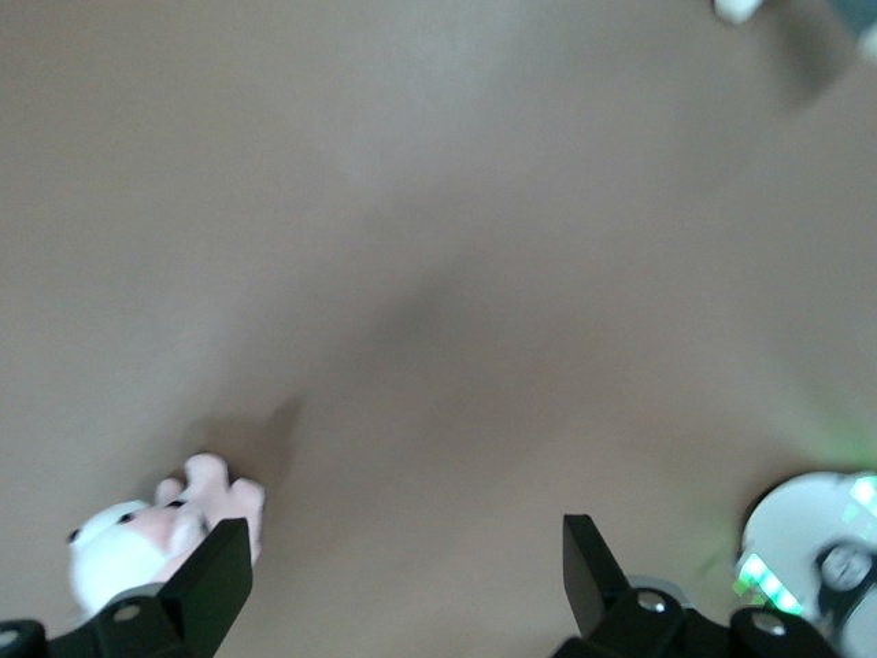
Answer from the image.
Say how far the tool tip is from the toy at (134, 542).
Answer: 41.1 centimeters from the fingertips.
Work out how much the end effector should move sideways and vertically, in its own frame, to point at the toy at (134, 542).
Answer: You'd move 25.5 centimeters to the left and 15.8 centimeters down.
